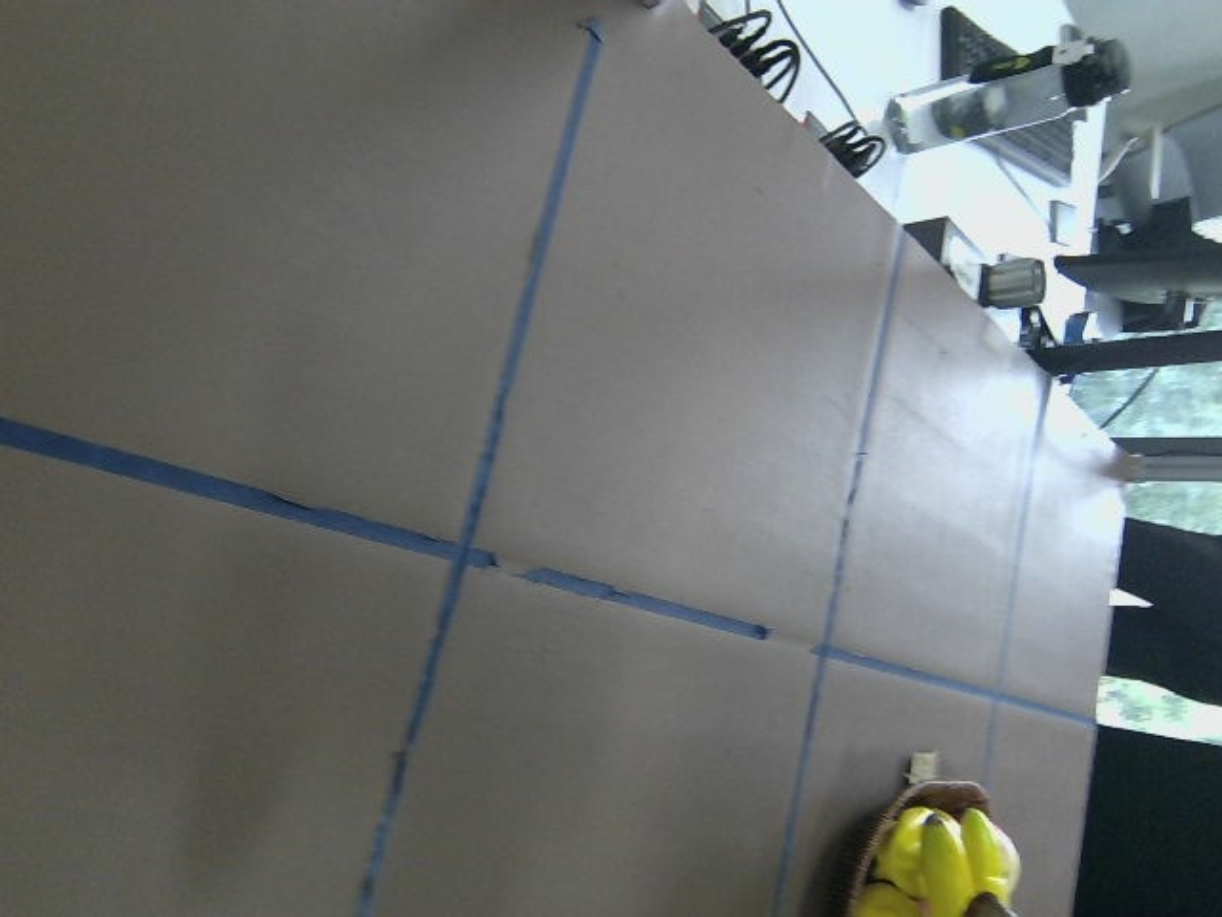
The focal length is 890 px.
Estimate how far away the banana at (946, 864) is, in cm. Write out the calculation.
Actual size: about 4.0 cm
Opposite edges: (921, 870), (966, 861)
Size in pixels = sqrt((966 - 921)^2 + (870 - 861)^2) = 46 px
Distance from the camera = focal length * actual size / size in pixels = 890 * 4.0 / 46 = 77.4 cm
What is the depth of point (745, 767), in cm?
67.6
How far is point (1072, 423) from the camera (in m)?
1.196
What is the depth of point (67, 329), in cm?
35.0
